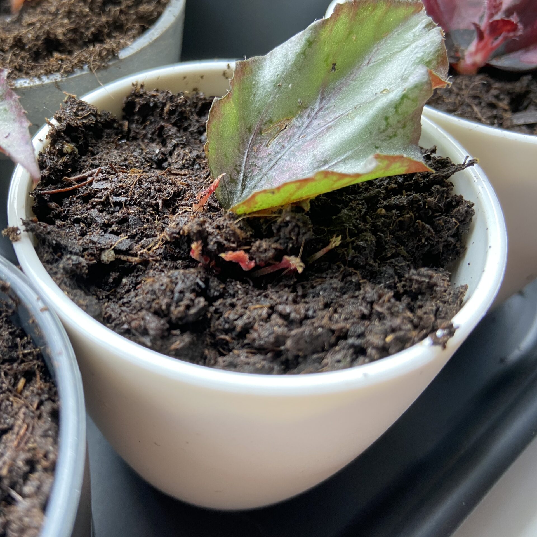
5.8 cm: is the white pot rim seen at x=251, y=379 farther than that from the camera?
yes
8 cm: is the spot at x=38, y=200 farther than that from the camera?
yes
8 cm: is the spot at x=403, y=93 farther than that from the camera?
yes
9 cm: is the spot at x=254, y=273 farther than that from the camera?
yes
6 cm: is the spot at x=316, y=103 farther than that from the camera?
yes
